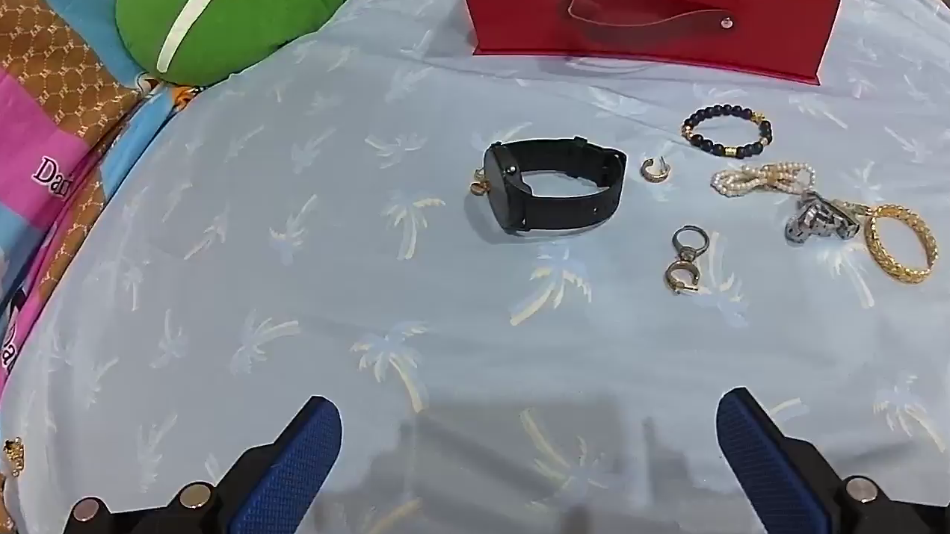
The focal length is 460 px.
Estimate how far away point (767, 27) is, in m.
0.308
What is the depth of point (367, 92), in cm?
38.4
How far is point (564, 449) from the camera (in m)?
0.186
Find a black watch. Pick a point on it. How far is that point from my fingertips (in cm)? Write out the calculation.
Where the fingertips would meet: at (523, 381), depth: about 13.1 cm
Black watch: at (518, 209), depth: about 24.1 cm
Forward = object depth - fingertip depth = 24.1 - 13.1 = 11.0 cm
Right of the fingertips: about -0.3 cm
Down from the fingertips: about -6.2 cm
Straight-line distance = sqrt(forward^2 + right^2 + down^2) = sqrt(11.0^2 + (-0.3)^2 + (-6.2)^2) = 12.6 cm
